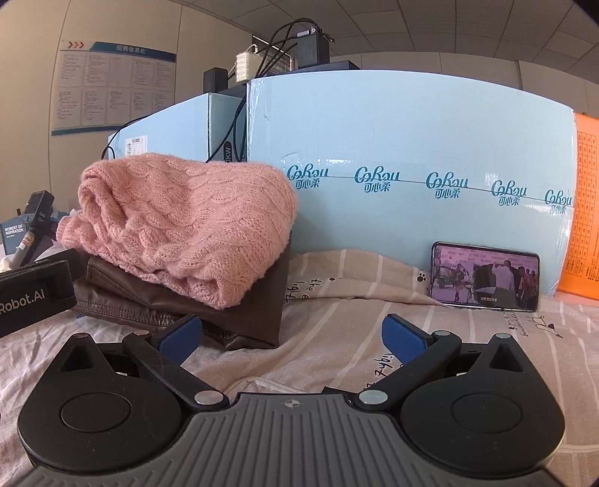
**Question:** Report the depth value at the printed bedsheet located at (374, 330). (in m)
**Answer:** 0.235 metres

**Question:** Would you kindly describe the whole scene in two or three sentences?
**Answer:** A black gripper with two blue-tipped fingers reaches over a surface covered in patterned fabric. A folded knit rests on a dark brown item to the left, and a phone with its screen on leans against a large light blue box to the right. Behind them are another blue box, some black devices with cables, an orange panel and a notice on the wall.

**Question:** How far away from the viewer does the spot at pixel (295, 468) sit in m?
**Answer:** 0.037 metres

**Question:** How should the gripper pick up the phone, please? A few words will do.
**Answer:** Gently by its edges, avoiding screen pressure.

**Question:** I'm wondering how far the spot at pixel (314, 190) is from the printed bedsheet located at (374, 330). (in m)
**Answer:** 0.190 metres

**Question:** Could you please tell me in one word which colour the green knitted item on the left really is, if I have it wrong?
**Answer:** Pink

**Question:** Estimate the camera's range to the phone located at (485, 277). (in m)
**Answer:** 0.278 metres

